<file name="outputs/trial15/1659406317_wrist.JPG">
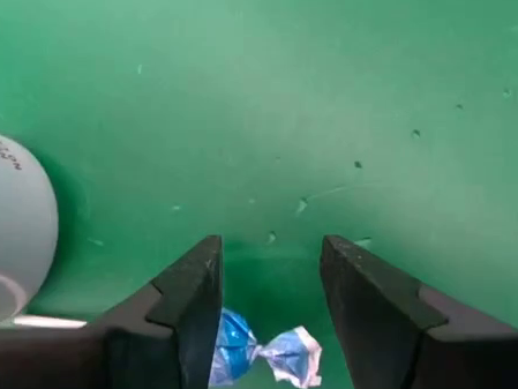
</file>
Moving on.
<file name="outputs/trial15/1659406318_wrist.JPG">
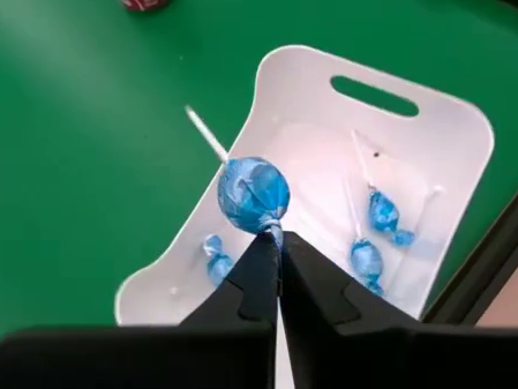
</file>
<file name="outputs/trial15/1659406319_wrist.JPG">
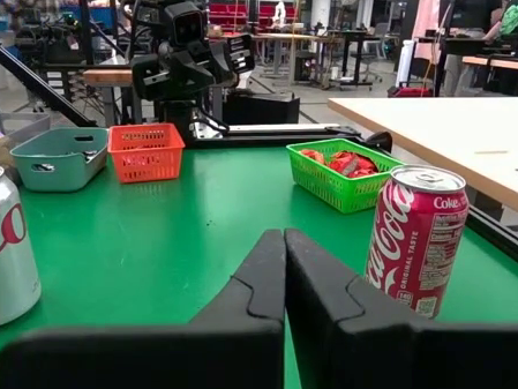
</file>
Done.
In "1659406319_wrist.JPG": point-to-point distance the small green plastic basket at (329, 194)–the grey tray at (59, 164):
0.376 m
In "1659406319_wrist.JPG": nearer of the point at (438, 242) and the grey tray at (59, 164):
The point at (438, 242)
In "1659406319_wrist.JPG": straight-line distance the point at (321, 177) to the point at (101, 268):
0.301 m
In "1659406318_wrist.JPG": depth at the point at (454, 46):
0.307 m
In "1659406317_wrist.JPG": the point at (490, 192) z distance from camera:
0.104 m
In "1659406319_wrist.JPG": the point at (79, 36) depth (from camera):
2.021 m
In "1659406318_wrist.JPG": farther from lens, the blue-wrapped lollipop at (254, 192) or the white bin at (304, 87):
The white bin
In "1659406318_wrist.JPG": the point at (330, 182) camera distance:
0.278 m
